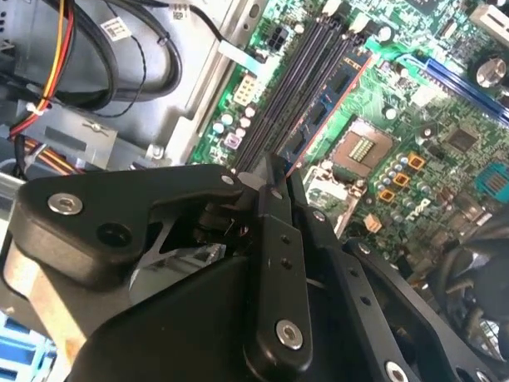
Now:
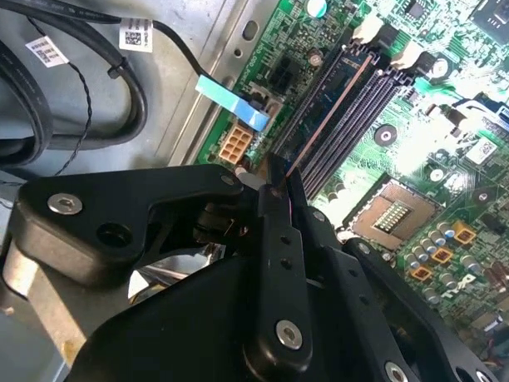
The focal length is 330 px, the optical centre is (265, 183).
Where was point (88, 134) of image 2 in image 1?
[143, 88]
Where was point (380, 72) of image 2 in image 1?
[343, 37]
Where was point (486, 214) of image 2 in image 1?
[432, 146]
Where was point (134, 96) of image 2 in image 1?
[173, 59]
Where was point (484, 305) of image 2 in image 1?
[440, 226]
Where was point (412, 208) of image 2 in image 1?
[376, 141]
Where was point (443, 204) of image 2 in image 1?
[399, 138]
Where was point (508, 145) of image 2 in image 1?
[441, 90]
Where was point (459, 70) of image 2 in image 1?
[399, 34]
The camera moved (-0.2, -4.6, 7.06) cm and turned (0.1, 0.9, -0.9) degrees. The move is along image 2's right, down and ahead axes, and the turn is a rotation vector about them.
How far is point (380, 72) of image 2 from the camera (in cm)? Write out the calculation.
Same point in image 1: (343, 37)
Lens distortion: small
Without the rotation = (343, 37) rotated by (-0.1, -0.9, 0.9) degrees = (340, 39)
Parallax in x = 340 - 380 = -40 px
Pixels from centre = 340 - 265 = 75 px
Depth = (focal length * move right - pixels from centre * move ahead) / parallax = (330 * (-0.2) - 75 * 7.06) / (-40) = (-66 - 529.5) / (-40) = -595.5 / (-40) = 14.9 cm
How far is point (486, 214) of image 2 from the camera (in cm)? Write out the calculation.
Same point in image 1: (432, 146)
Lens distortion: small
Without the rotation = (432, 146) rotated by (-0.1, -0.9, 0.9) degrees = (426, 149)
Parallax in y = 149 - 214 = -65 px
Pixels from centre = 149 - 183 = -34 px
Depth = (focal length * move down - pixels from centre * move ahead) / parallax = (330 * (-4.6) - (-34) * 7.06) / (-65) = (-1518 - (-240.04)) / (-65) = -1277.96 / (-65) = 19.7 cm
